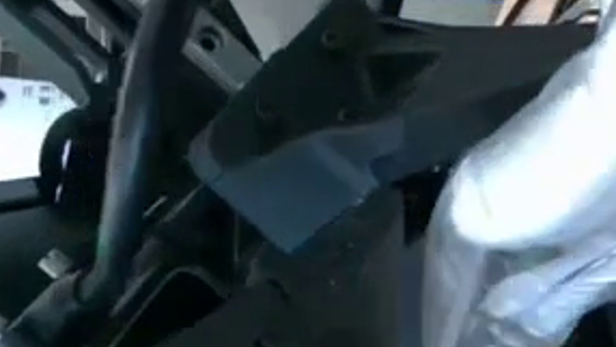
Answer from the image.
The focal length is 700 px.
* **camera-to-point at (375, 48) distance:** 5.8 inches
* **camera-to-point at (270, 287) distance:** 3.0 inches
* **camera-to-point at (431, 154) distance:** 4.9 inches
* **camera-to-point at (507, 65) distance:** 4.5 inches
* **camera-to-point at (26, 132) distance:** 159.9 inches
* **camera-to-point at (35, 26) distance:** 6.4 inches
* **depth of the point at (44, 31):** 6.4 inches
